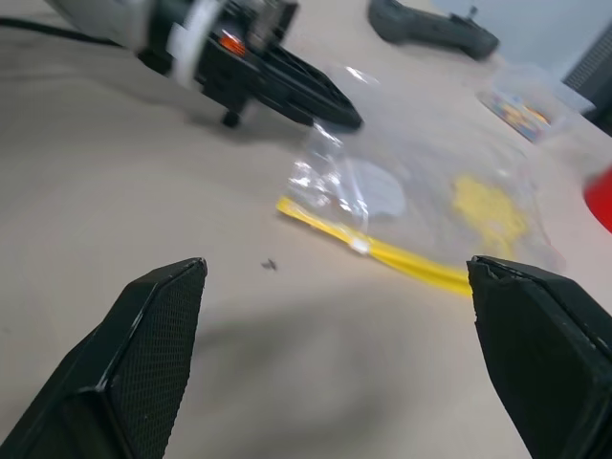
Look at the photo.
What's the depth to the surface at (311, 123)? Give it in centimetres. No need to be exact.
25 cm.
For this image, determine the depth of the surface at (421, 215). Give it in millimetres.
280 mm.
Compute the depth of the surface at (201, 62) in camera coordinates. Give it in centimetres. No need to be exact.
21 cm.
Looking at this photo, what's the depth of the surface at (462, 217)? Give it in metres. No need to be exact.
0.30 m.
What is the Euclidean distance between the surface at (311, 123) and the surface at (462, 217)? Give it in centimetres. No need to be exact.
14 cm.
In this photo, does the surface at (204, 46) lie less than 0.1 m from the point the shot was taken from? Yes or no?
No.
